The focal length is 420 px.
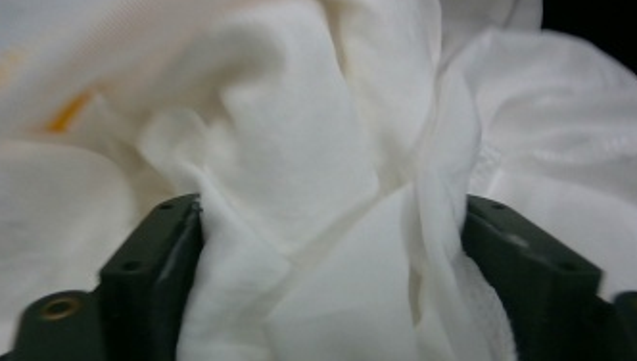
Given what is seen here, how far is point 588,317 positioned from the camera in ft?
0.227

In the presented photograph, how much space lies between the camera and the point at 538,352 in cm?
7.2

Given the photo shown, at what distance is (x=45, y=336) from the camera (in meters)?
0.058

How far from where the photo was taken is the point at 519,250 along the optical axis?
7.5 centimetres
